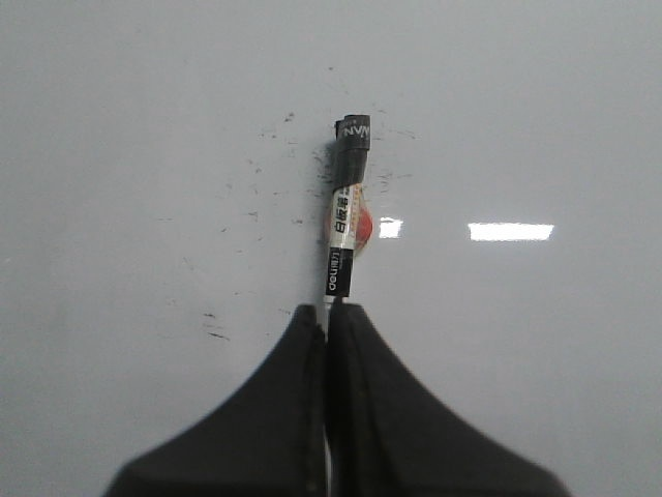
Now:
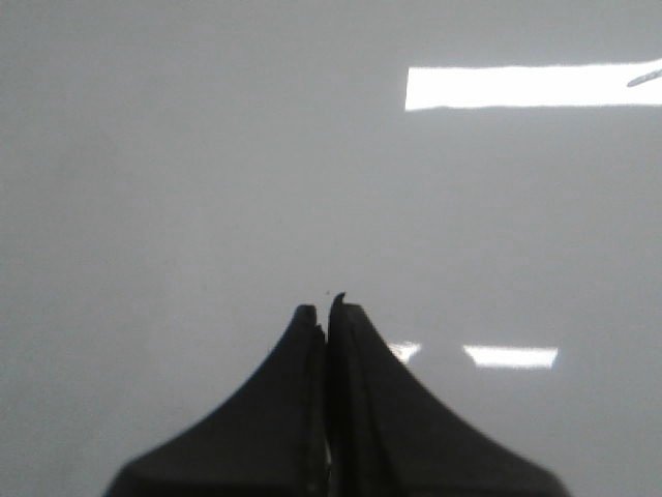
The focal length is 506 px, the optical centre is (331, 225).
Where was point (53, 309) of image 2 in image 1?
[13, 88]
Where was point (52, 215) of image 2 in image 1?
out of view
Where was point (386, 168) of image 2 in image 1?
out of view
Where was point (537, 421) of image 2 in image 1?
[562, 213]
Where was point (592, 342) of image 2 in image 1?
[634, 127]
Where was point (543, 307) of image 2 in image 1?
[582, 88]
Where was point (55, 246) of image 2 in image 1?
[8, 17]
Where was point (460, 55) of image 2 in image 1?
out of view
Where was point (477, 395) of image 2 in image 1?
[497, 185]
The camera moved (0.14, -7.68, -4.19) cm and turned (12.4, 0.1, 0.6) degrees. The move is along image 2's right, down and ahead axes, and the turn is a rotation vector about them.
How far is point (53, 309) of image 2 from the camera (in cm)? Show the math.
Same point in image 1: (13, 88)
Lens distortion: small
Corrected for the turn = (13, 88) rotated by (-12.4, -0.1, -0.6) degrees = (21, 204)
Shift in y = 204 - 309 = -105 px
Pixels from centre = 204 - 225 = -21 px
Depth = (focal length · move down - pixels from centre · move ahead) / shift = (506 · (-7.68) - (-21) · (-4.19)) / (-105) = (-3886.08 - 87.99) / (-105) = -3974.07 / (-105) = 37.8 cm
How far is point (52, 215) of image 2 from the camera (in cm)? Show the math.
Same point in image 1: out of view, so can't triangulate
Estimated depth ≈ 40.6 cm
